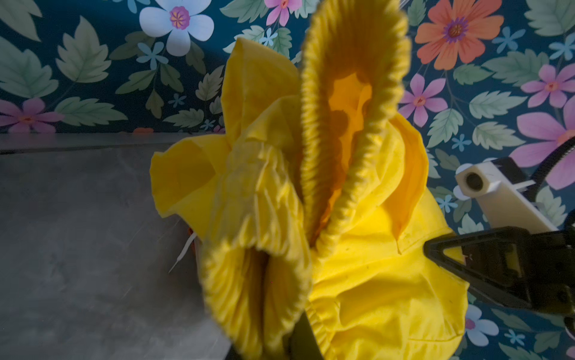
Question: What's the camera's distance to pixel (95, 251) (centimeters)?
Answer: It's 22.6cm away.

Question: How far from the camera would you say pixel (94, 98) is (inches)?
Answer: I'd estimate 10.3in.

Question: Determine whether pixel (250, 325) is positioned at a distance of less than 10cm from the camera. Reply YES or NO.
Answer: YES.

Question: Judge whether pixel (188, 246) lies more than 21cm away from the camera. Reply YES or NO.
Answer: YES.

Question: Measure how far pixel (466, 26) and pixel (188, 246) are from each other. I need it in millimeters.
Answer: The distance is about 591mm.

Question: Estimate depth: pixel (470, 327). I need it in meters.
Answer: Close to 0.445m.

